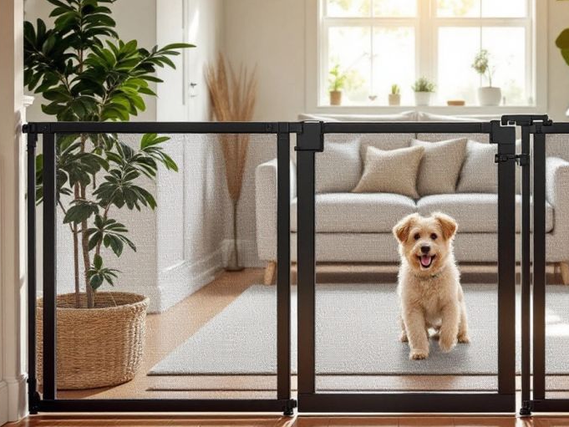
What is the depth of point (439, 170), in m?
2.631
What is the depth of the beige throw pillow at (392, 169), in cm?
264.8
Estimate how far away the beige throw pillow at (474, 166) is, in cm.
257.4
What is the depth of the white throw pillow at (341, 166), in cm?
259.4
